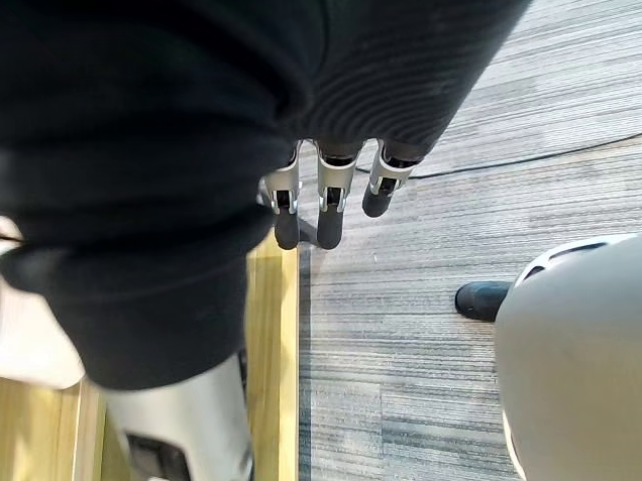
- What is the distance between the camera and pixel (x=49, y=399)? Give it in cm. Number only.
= 22.1
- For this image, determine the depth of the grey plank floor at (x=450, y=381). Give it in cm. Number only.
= 51.1
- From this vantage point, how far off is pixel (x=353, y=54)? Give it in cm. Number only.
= 5.5
